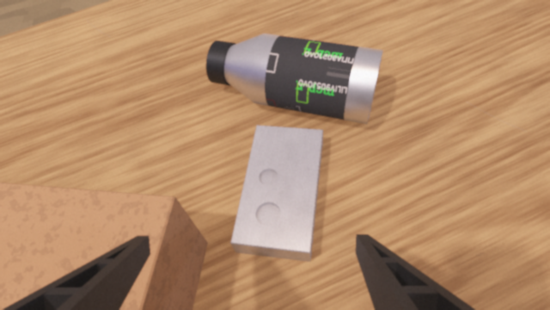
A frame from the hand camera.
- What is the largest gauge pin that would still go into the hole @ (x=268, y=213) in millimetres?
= 14
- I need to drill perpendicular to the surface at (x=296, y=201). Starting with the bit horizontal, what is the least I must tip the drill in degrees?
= 90
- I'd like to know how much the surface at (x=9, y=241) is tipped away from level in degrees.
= 0
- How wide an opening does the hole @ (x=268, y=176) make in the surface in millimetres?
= 12
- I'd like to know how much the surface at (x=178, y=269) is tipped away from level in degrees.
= 90
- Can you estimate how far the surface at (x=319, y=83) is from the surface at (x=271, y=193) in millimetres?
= 73
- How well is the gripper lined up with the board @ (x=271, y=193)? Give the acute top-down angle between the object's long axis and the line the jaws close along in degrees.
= 81
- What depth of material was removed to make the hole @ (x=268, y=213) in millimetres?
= 3
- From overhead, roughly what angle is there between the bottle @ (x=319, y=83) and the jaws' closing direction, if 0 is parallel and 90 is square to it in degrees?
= 17
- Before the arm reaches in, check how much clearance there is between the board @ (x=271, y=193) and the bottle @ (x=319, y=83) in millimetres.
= 12
